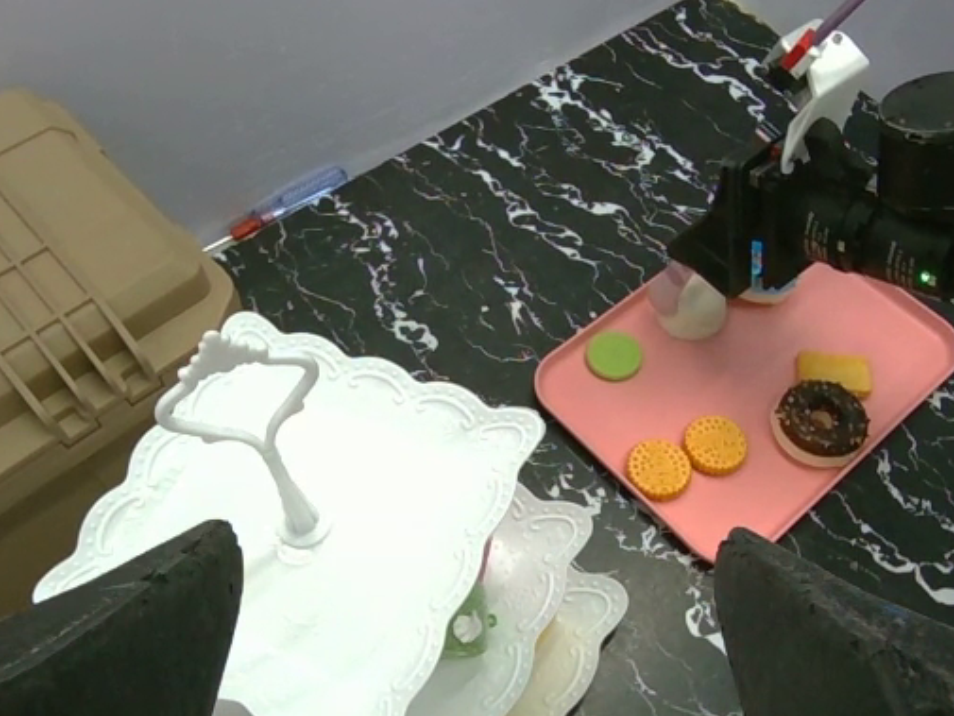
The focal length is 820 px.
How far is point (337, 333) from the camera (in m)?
0.67
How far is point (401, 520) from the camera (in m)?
0.32
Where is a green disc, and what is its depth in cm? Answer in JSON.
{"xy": [611, 350], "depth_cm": 65.5}
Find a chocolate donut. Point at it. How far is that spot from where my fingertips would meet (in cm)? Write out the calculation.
Where the fingertips would meet: at (474, 536), depth ≈ 14.9 cm
Chocolate donut: at (822, 420), depth ≈ 60.5 cm
Forward = object depth − fingertip depth = 60.5 − 14.9 = 45.6 cm
Right of the fingertips ≈ 25.1 cm
Down from the fingertips ≈ -3.1 cm
Distance = √(forward² + right² + down²) = √(45.6² + 25.1² + (-3.1)²) = 52.1 cm
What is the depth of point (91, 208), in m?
0.45
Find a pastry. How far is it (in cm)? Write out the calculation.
Location: (716, 439)
Opposite edges: (682, 445), (747, 445)
Apparent size = 747 − 682 = 65 px
Physical size ≈ 4.8 cm
Distance from the camera = focal length × physical size / apparent size = 820 × 4.8 / 65 = 60.6 cm
